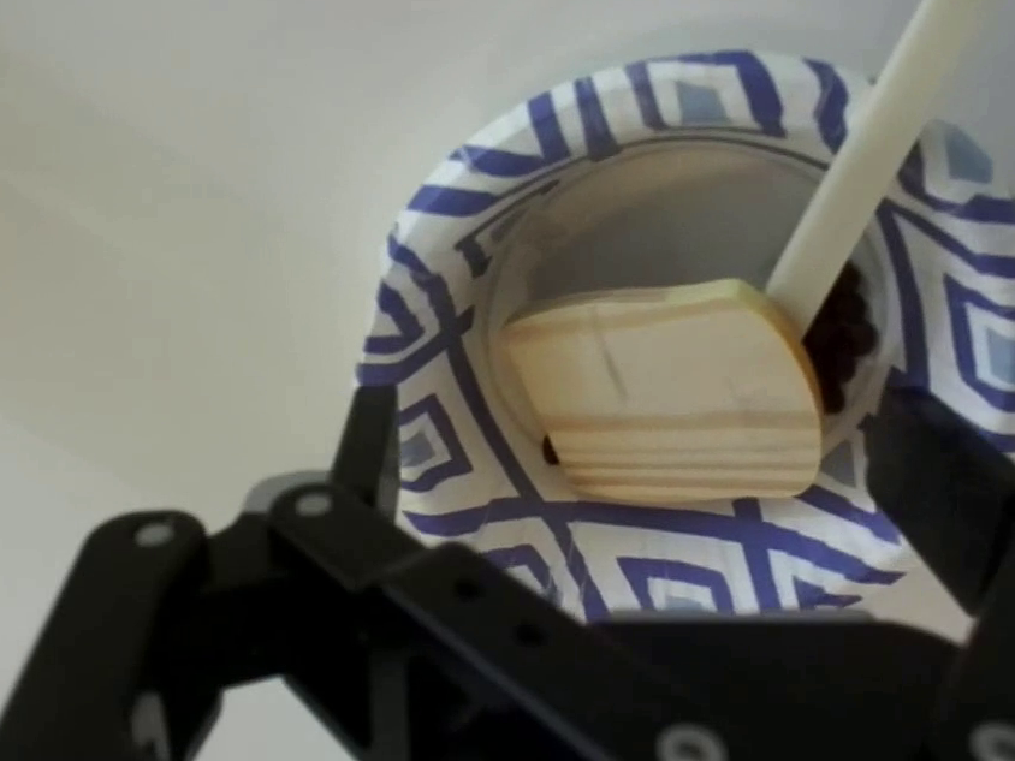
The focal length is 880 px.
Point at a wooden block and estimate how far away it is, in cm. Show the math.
Position in the image: (665, 372)
Edges: (534, 409), (814, 382)
Span in the image = √((814 - 534)² + (409 - 382)²) = 281 px
Real span ≈ 6.8 cm
Distance from the camera = focal length · real span / span in the image = 880 · 6.8 / 281 = 21.3 cm
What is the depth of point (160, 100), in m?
0.208
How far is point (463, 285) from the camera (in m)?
0.209
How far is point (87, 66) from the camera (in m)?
0.206
